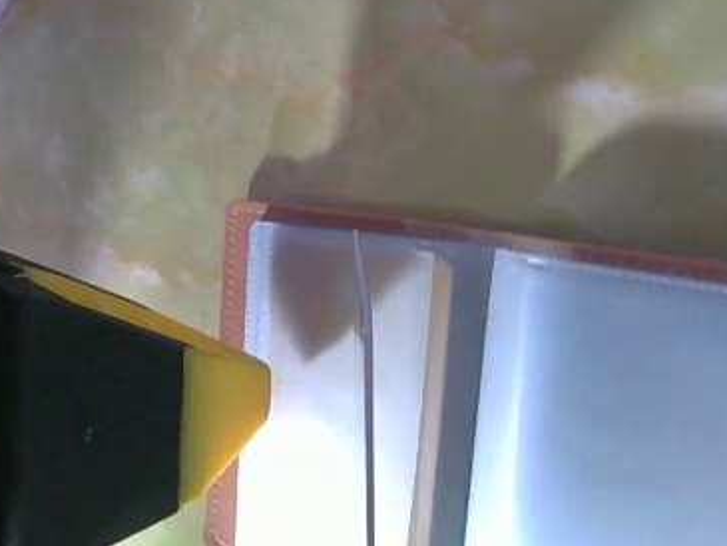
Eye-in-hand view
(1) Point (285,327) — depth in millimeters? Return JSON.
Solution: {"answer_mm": 199}
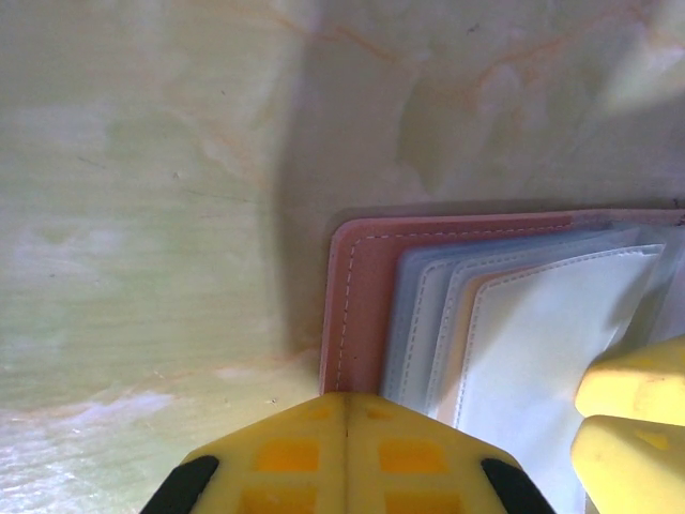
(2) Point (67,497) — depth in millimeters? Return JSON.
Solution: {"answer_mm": 77}
